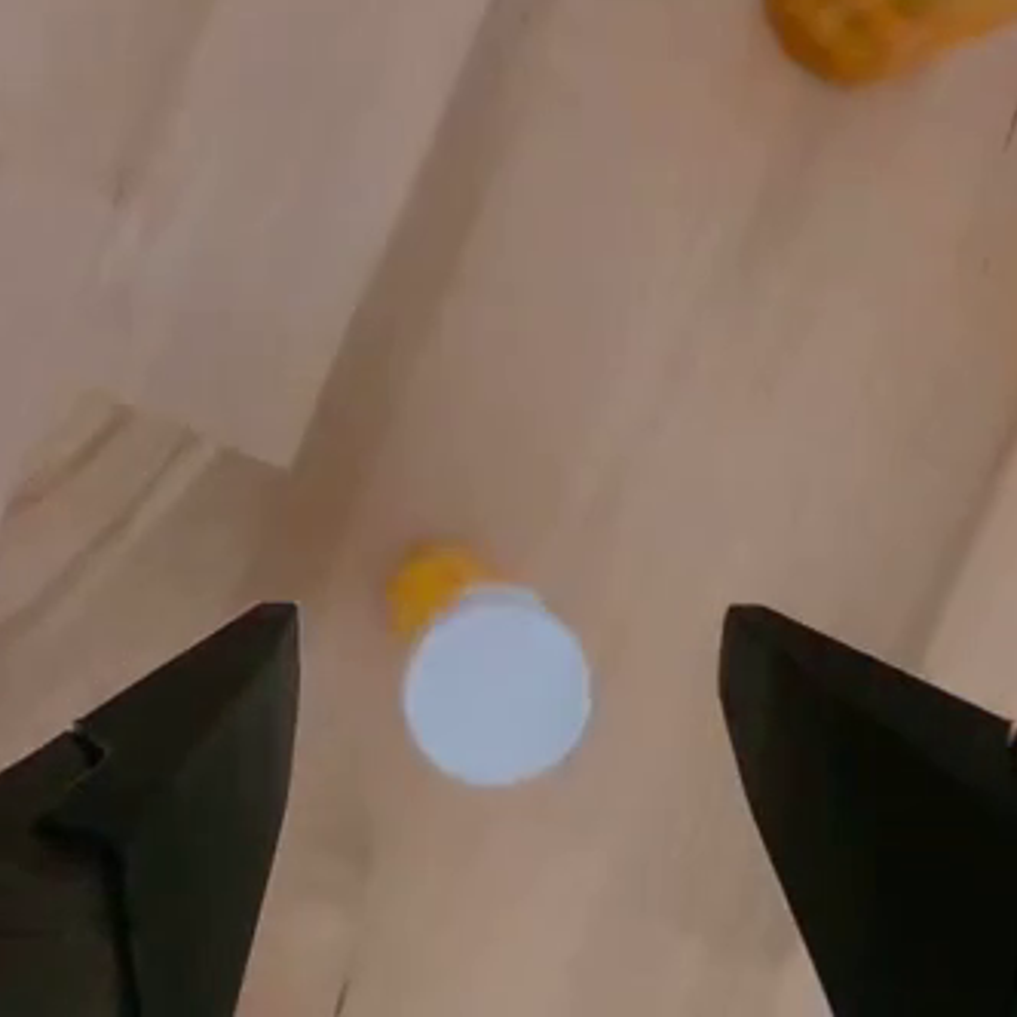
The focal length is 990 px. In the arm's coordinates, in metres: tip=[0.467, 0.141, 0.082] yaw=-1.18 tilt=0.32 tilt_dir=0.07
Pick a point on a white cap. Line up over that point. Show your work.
White cap: pixel (500, 678)
Going straight down, the gripper lands at: (487, 600)
Gap right in the image: about 0.002 m
Gap up in the image: about -0.012 m
Image right, in the arm's axes = (cos(yaw), sin(yaw)) = (cos(-1.18), sin(-1.18)) = (0.381, -0.925)
Image up, in the arm's axes = (-sin(yaw), cos(yaw)) = (0.925, 0.381)
Move = gap right * image right + gap up * image up = 0.002 * (0.381, -0.925) + (-0.012) * (0.925, 0.381) = (-0.010, -0.006) m
New position = tip + move = (0.467, 0.141) + (-0.010, -0.006) = (0.457, 0.135) m
Length of the move = sqrt((-0.010)^2 + (-0.006)^2) = 0.012 m
Lined up already (within 0.02 m)? 0.012 < 0.02, so yes
